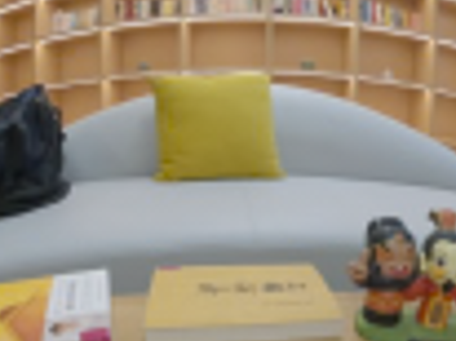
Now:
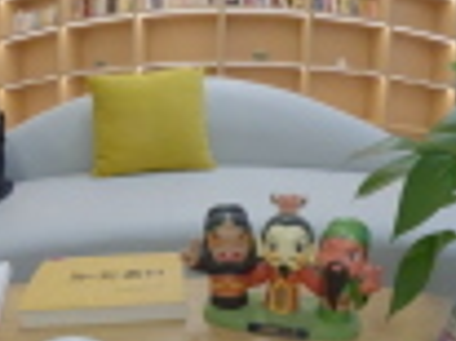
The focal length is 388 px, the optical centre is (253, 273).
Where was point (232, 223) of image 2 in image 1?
[402, 237]
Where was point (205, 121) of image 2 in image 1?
[274, 129]
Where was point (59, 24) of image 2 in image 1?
[102, 25]
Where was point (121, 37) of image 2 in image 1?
[166, 41]
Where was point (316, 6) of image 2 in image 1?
[361, 17]
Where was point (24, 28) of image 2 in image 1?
[64, 28]
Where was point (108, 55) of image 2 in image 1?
[152, 59]
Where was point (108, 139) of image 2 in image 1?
[174, 143]
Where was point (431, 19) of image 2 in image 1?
out of view
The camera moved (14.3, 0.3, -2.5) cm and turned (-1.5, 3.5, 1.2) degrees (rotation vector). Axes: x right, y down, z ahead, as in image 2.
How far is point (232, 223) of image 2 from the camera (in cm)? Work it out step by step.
Match in image 1: (402, 237)
Lens distortion: too large to triangulate
Depth ≈ 39.5 cm
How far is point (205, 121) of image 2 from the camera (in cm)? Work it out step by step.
Match in image 1: (274, 129)
Lens distortion: too large to triangulate
Depth ≈ 122.3 cm
